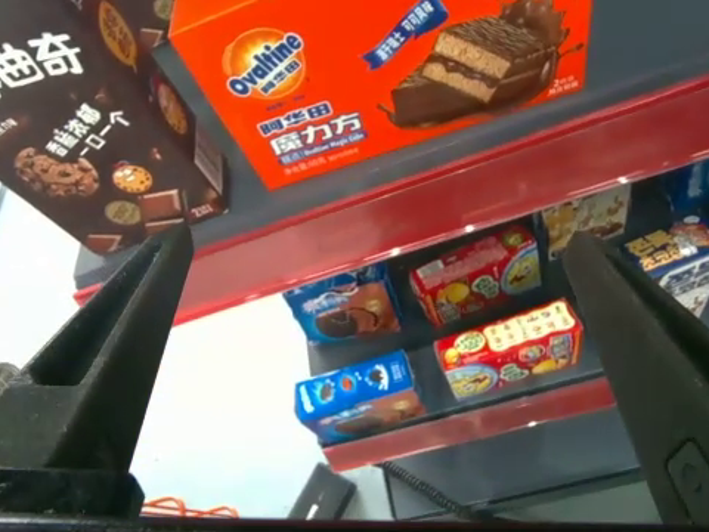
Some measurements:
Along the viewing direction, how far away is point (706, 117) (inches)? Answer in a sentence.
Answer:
The camera sees point (706, 117) at a depth of 8.3 inches.
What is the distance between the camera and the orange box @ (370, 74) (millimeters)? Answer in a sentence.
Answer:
Seen from the camera, the orange box @ (370, 74) lies at a depth of 203 millimeters.
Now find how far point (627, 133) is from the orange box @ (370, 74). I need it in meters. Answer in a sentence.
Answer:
As the crow flies, the orange box @ (370, 74) to point (627, 133) is 0.114 meters.
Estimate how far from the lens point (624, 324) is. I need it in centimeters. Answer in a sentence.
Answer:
The estimated depth of point (624, 324) from the camera is 10.0 centimeters.
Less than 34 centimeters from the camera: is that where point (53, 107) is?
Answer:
yes
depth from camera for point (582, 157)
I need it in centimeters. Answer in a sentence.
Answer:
The camera sees point (582, 157) at a depth of 21.7 centimeters.
